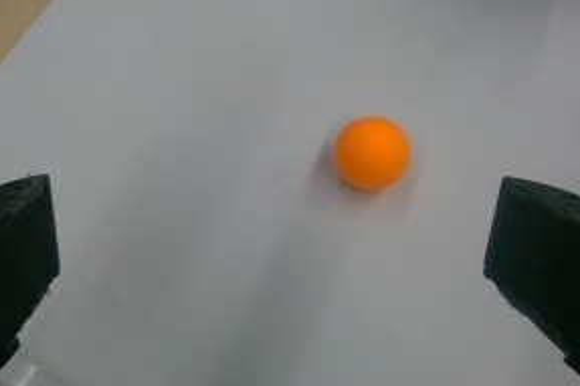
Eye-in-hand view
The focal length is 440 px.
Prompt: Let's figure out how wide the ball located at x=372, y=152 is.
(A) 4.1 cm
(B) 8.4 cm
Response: (A) 4.1 cm

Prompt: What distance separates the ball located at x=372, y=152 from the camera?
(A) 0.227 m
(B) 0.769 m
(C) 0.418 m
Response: (A) 0.227 m

